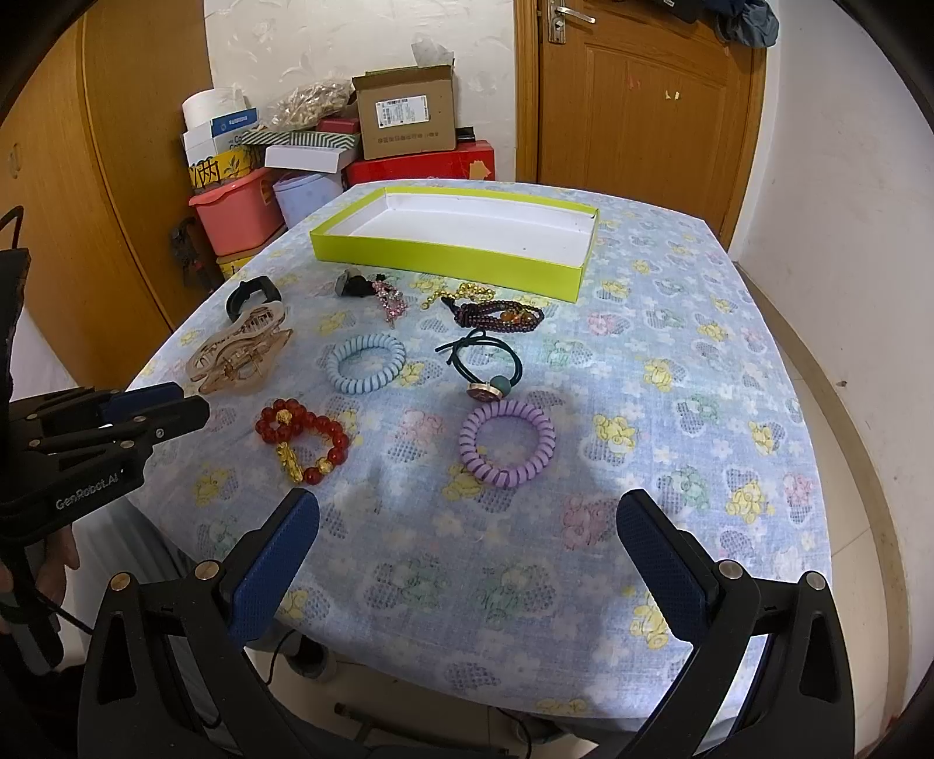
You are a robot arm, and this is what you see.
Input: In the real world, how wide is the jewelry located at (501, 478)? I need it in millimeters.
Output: approx. 51 millimeters
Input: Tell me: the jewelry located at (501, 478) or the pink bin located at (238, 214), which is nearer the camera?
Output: the jewelry
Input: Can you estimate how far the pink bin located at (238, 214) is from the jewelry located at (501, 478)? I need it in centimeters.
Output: approx. 97.1 centimeters
